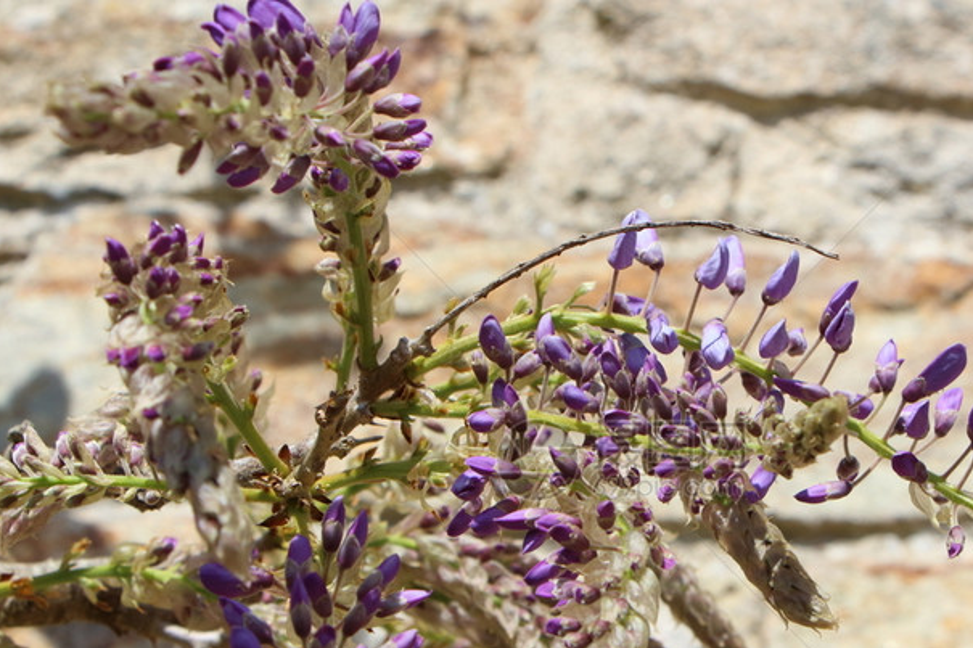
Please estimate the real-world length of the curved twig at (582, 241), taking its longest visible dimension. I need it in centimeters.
around 8.6 cm
